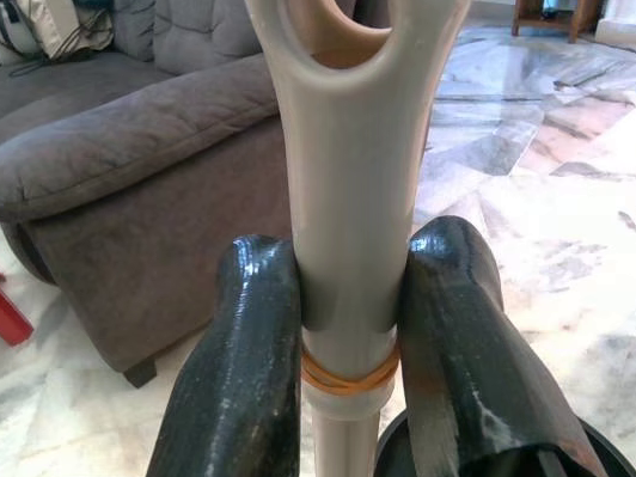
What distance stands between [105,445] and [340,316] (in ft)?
3.118

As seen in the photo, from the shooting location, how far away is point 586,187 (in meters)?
1.346

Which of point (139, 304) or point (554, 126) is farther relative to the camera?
point (554, 126)

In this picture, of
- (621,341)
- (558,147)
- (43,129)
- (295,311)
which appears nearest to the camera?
(295,311)

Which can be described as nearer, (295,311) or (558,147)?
(295,311)

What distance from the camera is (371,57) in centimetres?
6.7

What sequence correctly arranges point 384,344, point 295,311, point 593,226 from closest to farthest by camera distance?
point 295,311
point 384,344
point 593,226

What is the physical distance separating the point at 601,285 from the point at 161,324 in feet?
3.021

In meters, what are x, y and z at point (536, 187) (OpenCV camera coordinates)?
(0.612, -0.145, 1.372)

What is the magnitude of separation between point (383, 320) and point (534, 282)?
1.105 meters

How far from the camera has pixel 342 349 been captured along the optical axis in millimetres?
97

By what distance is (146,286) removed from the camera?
83.6 cm

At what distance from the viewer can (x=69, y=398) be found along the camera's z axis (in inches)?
37.78

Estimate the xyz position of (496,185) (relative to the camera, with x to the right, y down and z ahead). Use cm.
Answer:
(51.0, -15.1, 139.9)

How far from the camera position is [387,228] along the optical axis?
7.9cm

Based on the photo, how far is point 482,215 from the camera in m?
1.297

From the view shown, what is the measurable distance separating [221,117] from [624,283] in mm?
910

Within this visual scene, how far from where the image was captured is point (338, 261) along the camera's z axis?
0.082 metres

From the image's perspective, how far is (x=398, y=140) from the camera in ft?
0.223

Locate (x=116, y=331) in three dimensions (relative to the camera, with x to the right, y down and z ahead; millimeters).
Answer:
(-348, 161, 834)

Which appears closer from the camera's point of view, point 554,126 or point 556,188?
point 556,188

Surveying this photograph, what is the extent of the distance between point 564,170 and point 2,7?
169.5 cm
